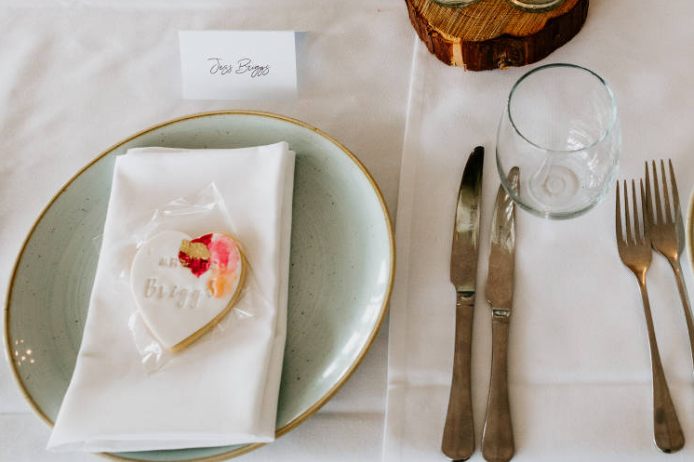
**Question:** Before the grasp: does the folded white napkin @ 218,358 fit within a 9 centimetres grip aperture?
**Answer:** no

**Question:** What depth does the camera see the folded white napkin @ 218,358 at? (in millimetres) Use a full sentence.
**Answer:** The camera sees the folded white napkin @ 218,358 at a depth of 671 millimetres.

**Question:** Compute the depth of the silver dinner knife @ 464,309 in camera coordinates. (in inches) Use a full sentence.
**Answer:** The silver dinner knife @ 464,309 appears at a camera distance of 28.5 inches.

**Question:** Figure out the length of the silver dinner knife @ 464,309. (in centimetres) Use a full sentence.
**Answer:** Based on the photo, the length of the silver dinner knife @ 464,309 is estimated at 21.2 centimetres.

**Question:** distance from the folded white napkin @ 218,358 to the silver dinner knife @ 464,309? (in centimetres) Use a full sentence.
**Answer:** The direct distance between the folded white napkin @ 218,358 and the silver dinner knife @ 464,309 works out to 16.3 centimetres.

